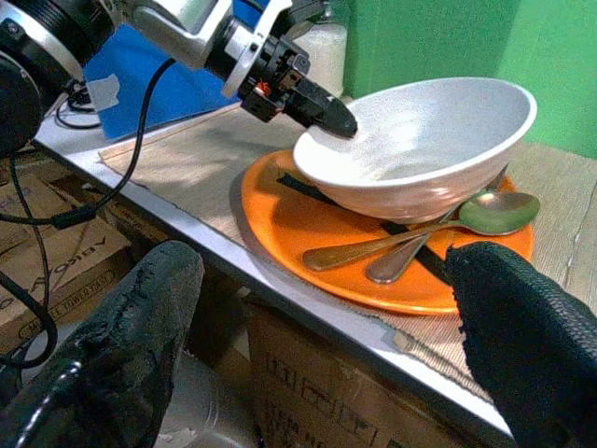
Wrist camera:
- camera depth of pixel 374,257 (millimeters): 263
- farther from viewpoint pixel 164,119 vs pixel 407,375: pixel 164,119
- measured depth of pixel 348,161 (millimeters): 338
- pixel 153,300 z-depth (millimeters): 72
- sensor-to-pixel 222,209 distance (millimeters): 326
